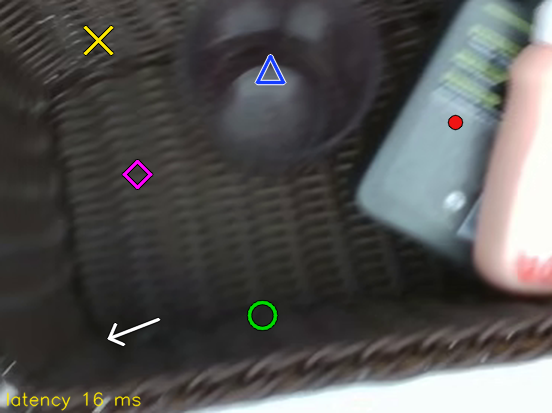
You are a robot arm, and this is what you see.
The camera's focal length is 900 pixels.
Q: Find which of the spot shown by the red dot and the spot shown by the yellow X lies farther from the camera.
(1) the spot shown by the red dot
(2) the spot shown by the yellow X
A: 2
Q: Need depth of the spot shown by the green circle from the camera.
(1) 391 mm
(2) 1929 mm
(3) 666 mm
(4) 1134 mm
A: 1
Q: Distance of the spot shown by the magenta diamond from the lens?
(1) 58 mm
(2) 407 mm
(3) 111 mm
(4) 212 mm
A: 2
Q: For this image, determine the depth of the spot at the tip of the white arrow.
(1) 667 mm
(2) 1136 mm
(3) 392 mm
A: 3
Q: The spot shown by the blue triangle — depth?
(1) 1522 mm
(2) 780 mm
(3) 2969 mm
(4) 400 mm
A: 4
